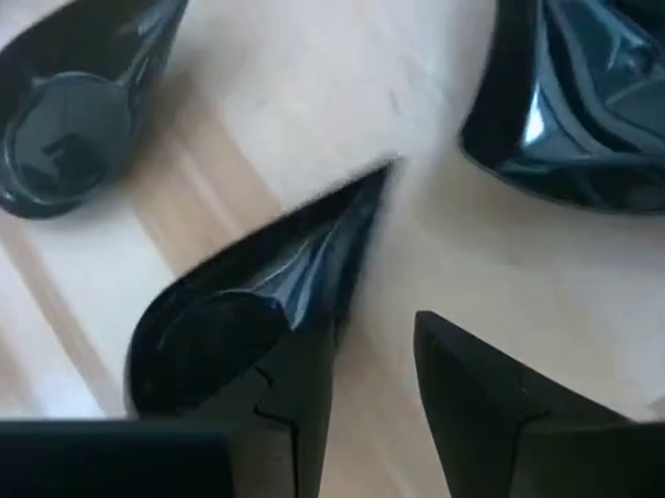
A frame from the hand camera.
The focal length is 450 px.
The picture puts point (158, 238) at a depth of 13.7 centimeters.
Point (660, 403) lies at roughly 11.8 centimeters from the camera.
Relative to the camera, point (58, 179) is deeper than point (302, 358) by 5.0 centimeters.
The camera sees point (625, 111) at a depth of 9.0 centimeters.
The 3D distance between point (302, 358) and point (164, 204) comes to 8.0 centimeters.
